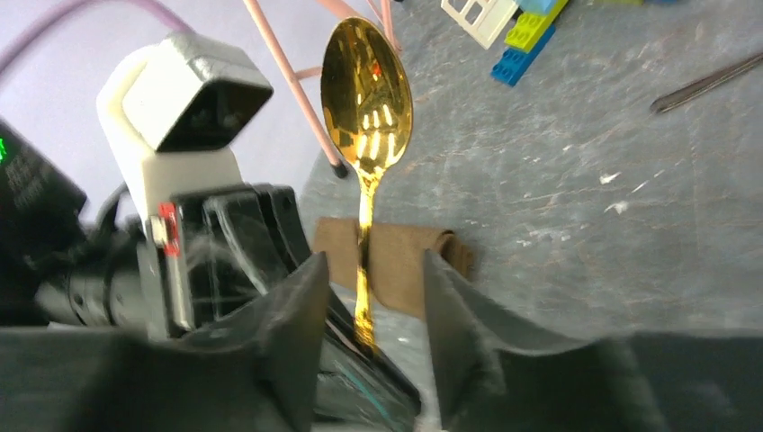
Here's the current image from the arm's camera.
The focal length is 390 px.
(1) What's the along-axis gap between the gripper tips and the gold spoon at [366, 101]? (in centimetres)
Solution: About 3.8 centimetres.
